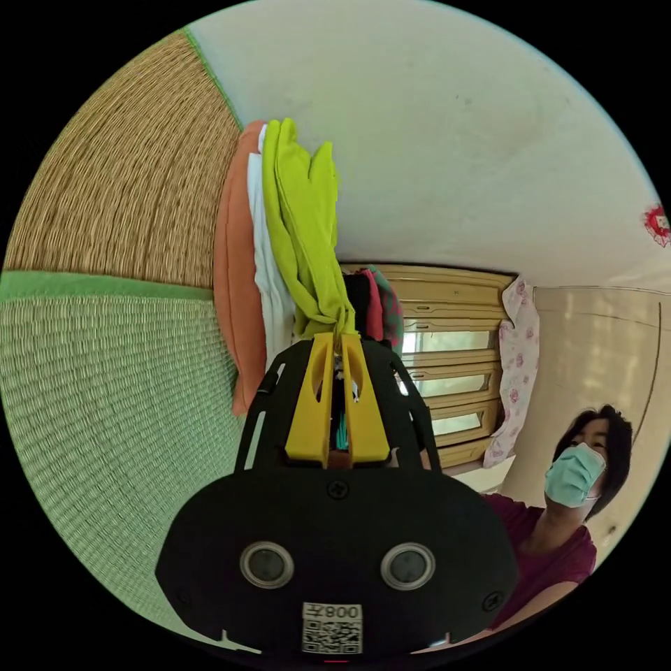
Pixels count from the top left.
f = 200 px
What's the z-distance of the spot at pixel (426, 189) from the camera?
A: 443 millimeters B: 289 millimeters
A
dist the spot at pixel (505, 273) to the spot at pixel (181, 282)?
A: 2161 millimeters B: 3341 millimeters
A
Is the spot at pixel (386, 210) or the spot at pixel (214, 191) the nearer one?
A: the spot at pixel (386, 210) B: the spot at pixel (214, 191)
B
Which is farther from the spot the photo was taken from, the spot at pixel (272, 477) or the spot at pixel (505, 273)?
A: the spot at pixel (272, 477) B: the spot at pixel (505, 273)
B
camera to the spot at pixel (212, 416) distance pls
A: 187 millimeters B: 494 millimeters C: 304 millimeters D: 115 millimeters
A
